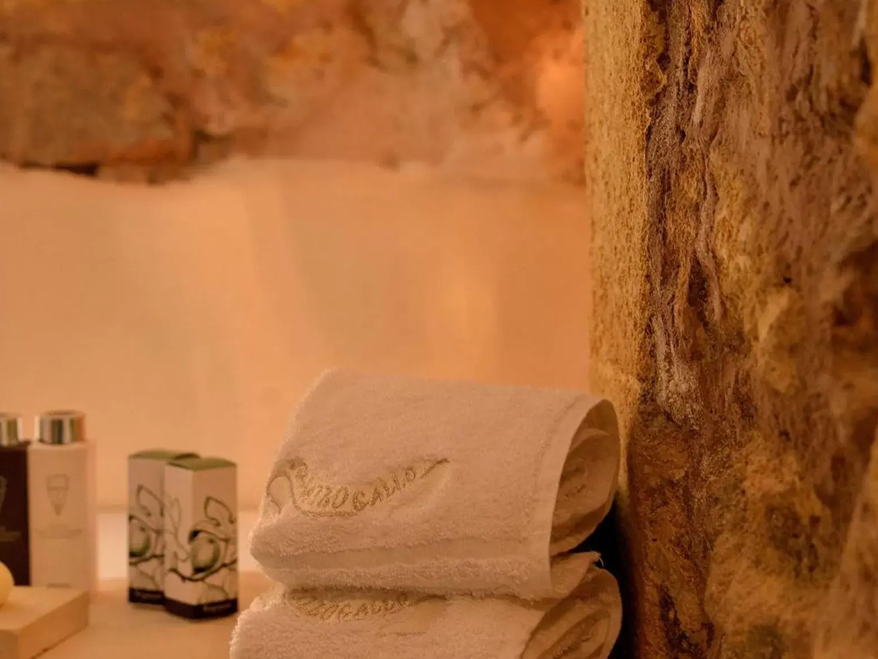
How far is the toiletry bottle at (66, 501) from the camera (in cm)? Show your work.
Edge pixels: (59, 410), (64, 586)
True size ≈ 14.8 cm
Size in the image = √((64 - 59)² + (586 - 410)²) = 176 px
Focal length ≈ 1230 px
Distance = focal length × true size / size in the image = 1230 × 14.8 / 176 = 103.4 cm
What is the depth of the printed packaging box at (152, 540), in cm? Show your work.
Edge pixels: (163, 449), (130, 602)
True size ≈ 13.0 cm
Size in the image = √((163 - 130)² + (602 - 449)²) = 157 px
Distance = focal length × true size / size in the image = 1230 × 13.0 / 157 = 101.8 cm
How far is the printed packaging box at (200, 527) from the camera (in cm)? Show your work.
Edge pixels: (200, 456), (200, 618)
True size ≈ 12.8 cm
Size in the image = 618 - 456 = 162 px
Distance = focal length × true size / size in the image = 1230 × 12.8 / 162 = 97.2 cm
